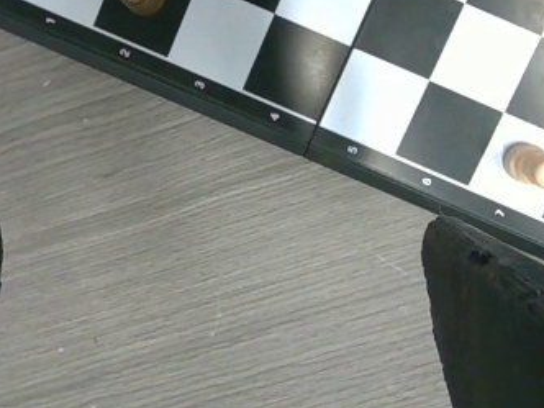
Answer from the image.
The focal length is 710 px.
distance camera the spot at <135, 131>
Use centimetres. 29.2 centimeters
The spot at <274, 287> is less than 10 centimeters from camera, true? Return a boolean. false
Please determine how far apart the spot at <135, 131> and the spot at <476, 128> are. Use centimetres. 13.6 centimeters
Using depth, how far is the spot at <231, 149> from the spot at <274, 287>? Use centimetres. 6.2 centimeters
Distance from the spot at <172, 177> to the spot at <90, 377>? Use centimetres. 9.8 centimeters
